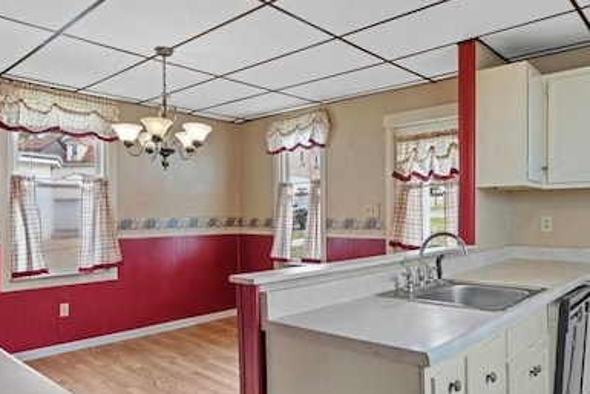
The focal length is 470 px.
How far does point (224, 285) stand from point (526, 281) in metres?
3.67

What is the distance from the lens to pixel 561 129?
299 cm

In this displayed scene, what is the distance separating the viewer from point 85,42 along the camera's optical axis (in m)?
3.05

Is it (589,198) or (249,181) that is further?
(249,181)

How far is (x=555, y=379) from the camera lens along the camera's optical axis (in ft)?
6.90

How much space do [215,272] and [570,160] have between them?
3714mm

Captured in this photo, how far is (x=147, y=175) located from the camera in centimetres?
476

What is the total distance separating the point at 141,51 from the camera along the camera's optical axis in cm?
322

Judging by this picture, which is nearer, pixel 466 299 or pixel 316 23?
pixel 466 299

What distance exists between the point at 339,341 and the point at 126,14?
218 centimetres

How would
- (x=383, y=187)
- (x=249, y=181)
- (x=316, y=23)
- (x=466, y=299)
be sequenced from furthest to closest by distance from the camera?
(x=249, y=181) > (x=383, y=187) > (x=316, y=23) > (x=466, y=299)

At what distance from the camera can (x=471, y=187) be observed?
307 centimetres

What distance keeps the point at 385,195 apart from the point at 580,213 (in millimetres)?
1599

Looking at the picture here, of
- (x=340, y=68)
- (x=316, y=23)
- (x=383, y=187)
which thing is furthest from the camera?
(x=383, y=187)

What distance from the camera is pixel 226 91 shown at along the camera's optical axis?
4264mm

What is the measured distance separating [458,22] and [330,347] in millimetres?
2178

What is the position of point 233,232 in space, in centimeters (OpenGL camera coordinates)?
(-73, -43, -556)

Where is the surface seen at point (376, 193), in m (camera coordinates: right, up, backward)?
(0.77, 0.02, -4.38)

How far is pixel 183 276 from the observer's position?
498 cm

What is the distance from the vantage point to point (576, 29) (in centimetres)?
290

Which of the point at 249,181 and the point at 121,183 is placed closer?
the point at 121,183

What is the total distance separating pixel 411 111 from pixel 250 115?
6.37 feet

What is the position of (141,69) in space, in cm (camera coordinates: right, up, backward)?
(-115, 95, -362)
